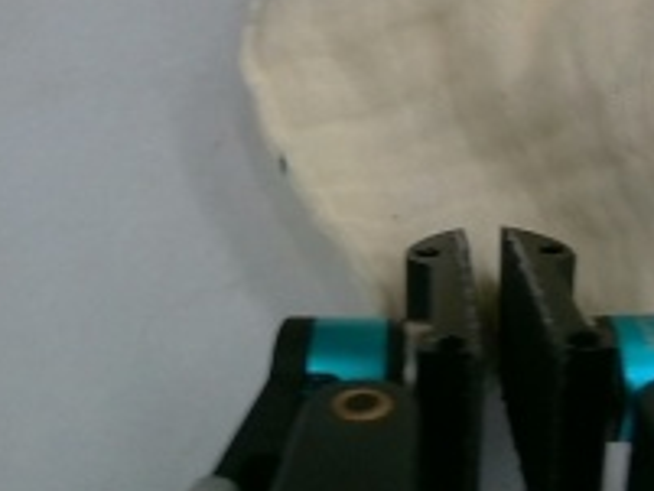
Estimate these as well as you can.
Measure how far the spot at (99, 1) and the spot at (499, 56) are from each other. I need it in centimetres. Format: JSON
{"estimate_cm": 10.1}
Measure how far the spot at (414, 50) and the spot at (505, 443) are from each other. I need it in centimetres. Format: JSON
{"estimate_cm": 6.5}
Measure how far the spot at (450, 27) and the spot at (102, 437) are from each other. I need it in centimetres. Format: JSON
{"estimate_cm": 8.6}
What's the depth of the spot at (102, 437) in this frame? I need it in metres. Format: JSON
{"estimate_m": 0.115}
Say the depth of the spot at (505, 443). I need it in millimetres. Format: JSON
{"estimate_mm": 87}
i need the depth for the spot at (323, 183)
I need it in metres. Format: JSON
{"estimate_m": 0.113}
